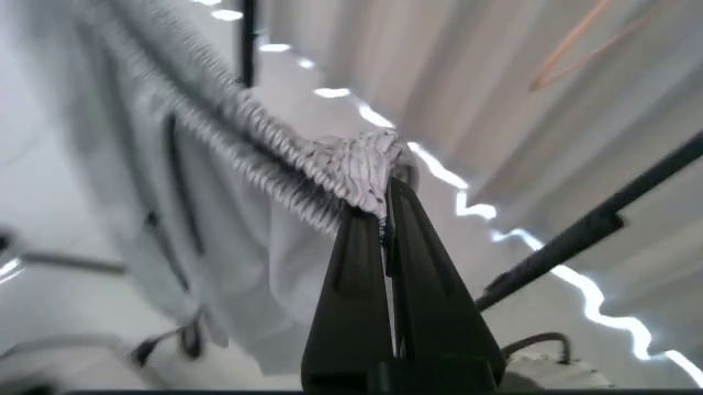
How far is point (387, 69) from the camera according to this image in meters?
1.386

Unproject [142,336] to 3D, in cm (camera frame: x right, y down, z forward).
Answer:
(-52.3, 35.9, 88.4)

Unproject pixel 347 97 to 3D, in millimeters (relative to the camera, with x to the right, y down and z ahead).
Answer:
(-4, -447, 1614)

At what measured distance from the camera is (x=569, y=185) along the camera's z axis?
3.613ft

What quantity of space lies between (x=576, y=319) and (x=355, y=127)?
1.091m

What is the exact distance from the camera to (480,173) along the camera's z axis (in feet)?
4.373

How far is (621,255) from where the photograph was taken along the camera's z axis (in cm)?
113.4

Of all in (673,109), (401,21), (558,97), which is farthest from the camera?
(401,21)

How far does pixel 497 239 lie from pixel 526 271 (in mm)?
791

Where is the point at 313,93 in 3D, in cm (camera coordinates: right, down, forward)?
(-15.6, -45.2, 157.9)

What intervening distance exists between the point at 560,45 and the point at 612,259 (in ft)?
2.368

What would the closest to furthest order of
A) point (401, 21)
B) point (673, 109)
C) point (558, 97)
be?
point (673, 109), point (558, 97), point (401, 21)

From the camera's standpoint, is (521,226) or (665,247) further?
(521,226)

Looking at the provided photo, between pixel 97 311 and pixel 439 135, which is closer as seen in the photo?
pixel 97 311

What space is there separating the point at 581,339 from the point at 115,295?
4.732ft

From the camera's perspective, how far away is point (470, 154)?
1347 mm

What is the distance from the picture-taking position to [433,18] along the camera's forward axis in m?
1.167

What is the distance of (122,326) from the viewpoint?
2.898 ft

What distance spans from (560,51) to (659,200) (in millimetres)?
504

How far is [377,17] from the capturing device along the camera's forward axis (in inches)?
51.32

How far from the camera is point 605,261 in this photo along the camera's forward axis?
3.875ft

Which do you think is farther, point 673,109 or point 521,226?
point 521,226

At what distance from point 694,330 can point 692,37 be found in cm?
87.5
